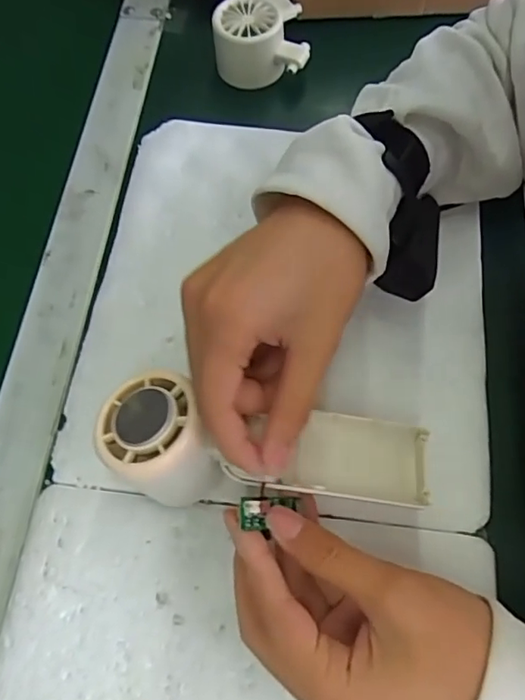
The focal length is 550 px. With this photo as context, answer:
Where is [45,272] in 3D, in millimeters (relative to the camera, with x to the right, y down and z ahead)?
(-151, -55, 383)

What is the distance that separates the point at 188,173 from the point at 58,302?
13.1 centimetres

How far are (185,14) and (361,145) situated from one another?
1.030ft

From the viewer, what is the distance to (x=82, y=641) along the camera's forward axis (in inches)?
11.50

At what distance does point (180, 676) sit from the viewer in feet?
0.93

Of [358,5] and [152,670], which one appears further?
[358,5]

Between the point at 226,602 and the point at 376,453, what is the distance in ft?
0.36

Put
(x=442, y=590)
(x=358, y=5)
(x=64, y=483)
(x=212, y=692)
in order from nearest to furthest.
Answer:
(x=442, y=590) → (x=212, y=692) → (x=64, y=483) → (x=358, y=5)

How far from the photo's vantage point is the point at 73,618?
29.5 centimetres

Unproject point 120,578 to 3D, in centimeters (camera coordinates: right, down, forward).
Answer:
(-7.4, 11.9, 30.1)

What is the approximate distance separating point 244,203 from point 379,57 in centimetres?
23.7

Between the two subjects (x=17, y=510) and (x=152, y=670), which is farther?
(x=17, y=510)

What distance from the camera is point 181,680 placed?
28.4 cm

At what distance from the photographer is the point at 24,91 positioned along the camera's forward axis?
0.71 metres

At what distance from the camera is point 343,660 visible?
0.23 meters

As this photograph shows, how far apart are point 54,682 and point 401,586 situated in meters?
0.18

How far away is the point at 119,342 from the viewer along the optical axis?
351 mm

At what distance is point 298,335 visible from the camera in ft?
0.81

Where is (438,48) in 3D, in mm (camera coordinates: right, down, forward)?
(107, -184, 318)

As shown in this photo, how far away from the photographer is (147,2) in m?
0.47

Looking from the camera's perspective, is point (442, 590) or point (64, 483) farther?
point (64, 483)

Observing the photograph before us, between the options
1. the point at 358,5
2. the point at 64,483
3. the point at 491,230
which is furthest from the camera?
the point at 358,5
